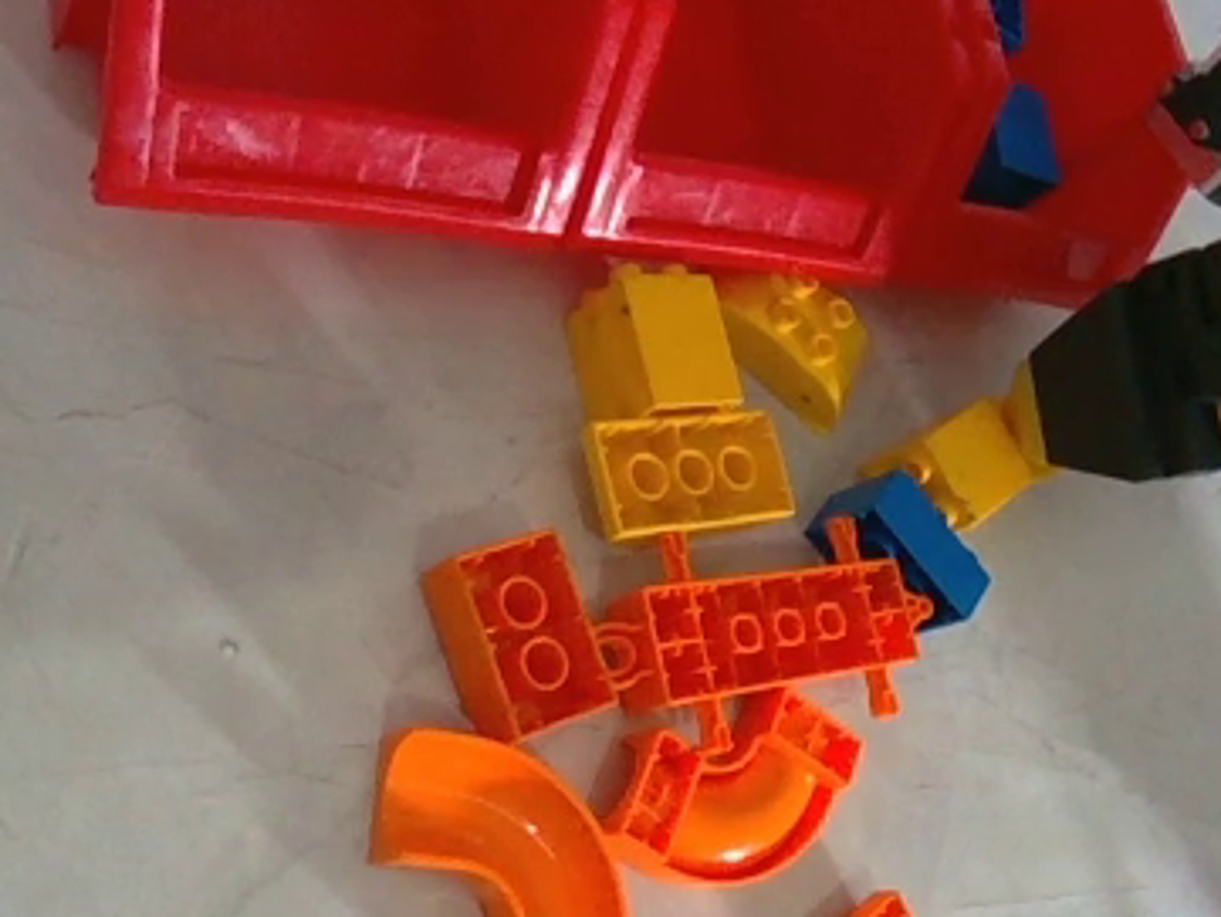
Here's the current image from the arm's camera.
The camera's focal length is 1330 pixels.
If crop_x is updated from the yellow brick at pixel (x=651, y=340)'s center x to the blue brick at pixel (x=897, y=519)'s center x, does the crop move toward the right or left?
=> Right
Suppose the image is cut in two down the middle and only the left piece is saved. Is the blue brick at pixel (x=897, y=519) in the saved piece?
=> No
